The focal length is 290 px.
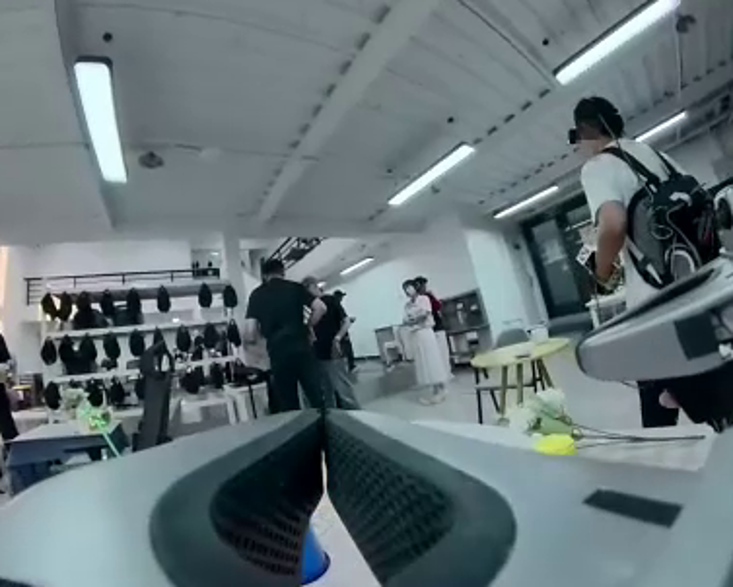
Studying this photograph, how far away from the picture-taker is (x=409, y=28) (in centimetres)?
142.8

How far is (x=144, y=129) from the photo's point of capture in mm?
1747

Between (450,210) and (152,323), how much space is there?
15.771 ft

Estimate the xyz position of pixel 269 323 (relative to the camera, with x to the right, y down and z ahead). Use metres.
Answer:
(-0.753, 0.244, 2.207)

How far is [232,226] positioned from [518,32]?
376.3cm

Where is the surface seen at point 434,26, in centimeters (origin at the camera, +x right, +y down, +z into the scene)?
(55.0, -186.2, 161.0)

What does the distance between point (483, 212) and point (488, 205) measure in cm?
24.6

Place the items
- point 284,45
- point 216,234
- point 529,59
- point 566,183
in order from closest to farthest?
point 284,45
point 529,59
point 216,234
point 566,183

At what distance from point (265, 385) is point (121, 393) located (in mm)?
1386

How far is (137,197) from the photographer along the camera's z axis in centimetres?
254.3

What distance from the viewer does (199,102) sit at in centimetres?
172.5

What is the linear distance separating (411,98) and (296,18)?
1.32 m

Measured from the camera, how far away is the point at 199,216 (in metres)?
3.36

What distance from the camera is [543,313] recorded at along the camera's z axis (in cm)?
550.0

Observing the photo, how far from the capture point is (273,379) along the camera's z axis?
7.493ft

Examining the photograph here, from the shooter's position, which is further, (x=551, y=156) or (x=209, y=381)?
(x=551, y=156)

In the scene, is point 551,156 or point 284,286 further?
point 551,156

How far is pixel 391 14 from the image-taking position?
4.645ft

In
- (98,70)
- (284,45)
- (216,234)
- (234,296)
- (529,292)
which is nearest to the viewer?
(98,70)

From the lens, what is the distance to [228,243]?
351.4 centimetres

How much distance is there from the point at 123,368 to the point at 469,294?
16.053 feet

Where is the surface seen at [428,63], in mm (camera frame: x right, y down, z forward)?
(557, -1824, 1965)

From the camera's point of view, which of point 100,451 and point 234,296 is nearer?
point 100,451
